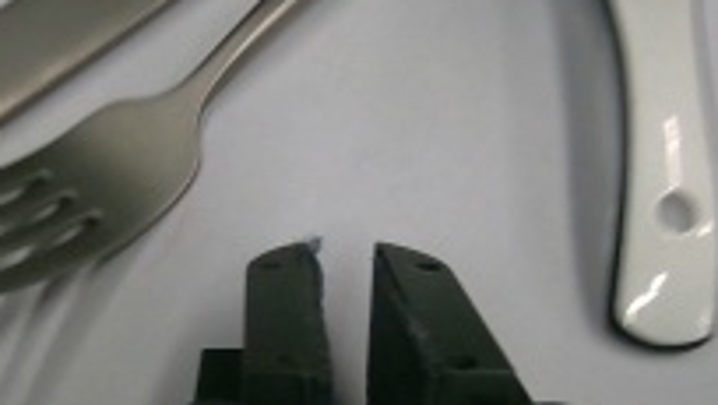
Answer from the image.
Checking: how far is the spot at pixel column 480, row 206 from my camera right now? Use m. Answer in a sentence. The spot at pixel column 480, row 206 has a depth from the camera of 0.134 m.
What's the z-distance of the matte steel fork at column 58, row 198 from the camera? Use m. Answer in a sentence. The distance between the lens and the matte steel fork at column 58, row 198 is 0.121 m.
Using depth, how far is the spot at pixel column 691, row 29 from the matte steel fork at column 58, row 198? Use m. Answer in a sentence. A string stretched from the spot at pixel column 691, row 29 to the matte steel fork at column 58, row 198 would measure 0.112 m.
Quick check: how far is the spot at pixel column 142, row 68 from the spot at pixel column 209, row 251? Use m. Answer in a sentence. As the crow flies, the spot at pixel column 142, row 68 to the spot at pixel column 209, row 251 is 0.040 m.
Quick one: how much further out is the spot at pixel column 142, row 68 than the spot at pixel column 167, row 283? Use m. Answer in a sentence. From the viewpoint, the spot at pixel column 142, row 68 is farther than the spot at pixel column 167, row 283 by approximately 0.020 m.
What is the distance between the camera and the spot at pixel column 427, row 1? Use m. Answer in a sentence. From where the picture was taken, the spot at pixel column 427, row 1 is about 0.156 m away.
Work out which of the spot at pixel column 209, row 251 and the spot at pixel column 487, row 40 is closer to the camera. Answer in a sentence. Of the spot at pixel column 209, row 251 and the spot at pixel column 487, row 40, the camera is closer to the spot at pixel column 209, row 251.
